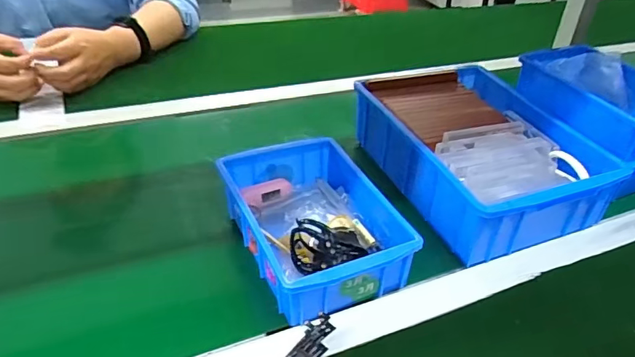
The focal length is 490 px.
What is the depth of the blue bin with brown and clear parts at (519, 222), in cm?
60.2
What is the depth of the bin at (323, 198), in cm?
49.3
